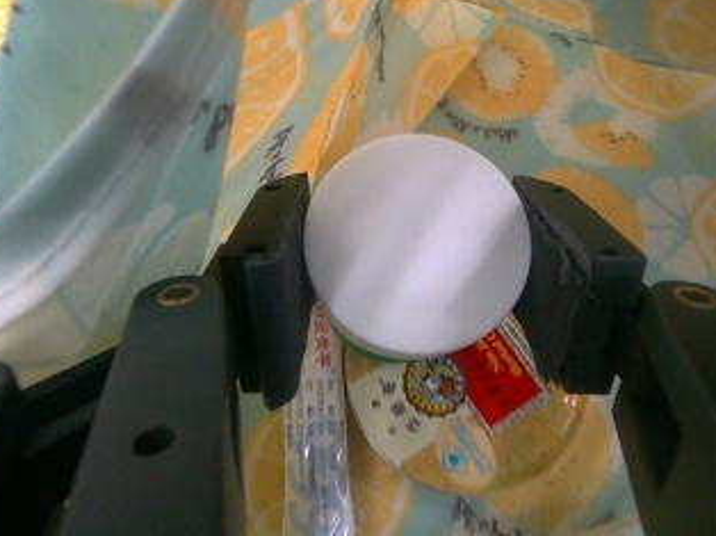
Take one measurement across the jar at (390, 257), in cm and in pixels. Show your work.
Real span ≈ 3.8 cm
Edges: (317, 294), (517, 194)
Span in pixels = sqrt((517 - 317)^2 + (294 - 194)^2) = 224 px
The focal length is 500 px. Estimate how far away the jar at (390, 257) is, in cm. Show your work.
Depth = focal length * real span / span in pixels = 500 * 3.8 / 224 = 8.5 cm
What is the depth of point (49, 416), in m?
0.068
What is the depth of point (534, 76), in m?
0.198
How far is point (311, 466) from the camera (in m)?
0.136
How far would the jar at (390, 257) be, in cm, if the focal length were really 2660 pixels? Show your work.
Depth = focal length * real span / span in pixels = 2660 * 3.8 / 224 = 45.1 cm
